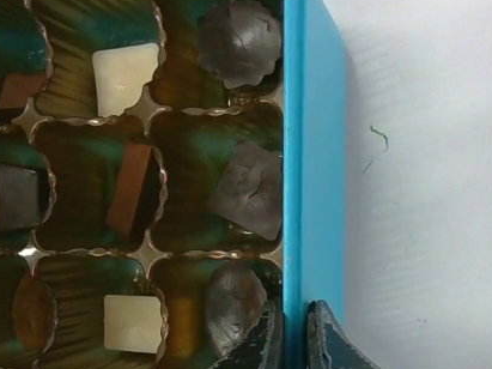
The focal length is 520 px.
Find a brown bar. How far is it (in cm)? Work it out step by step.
Position in the image: (132, 189)
Endpoints: (116, 231), (140, 143)
Apparent span = √((140 - 116)² + (231 - 143)²) = 91 px
Actual span ≈ 3.2 cm
Distance from the camera = focal length × actual span / apparent span = 520 × 3.2 / 91 = 18.3 cm
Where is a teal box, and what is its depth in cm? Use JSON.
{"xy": [314, 143], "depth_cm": 14.6}
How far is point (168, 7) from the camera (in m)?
0.163
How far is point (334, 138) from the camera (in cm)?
17.8
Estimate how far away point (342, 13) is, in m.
0.200
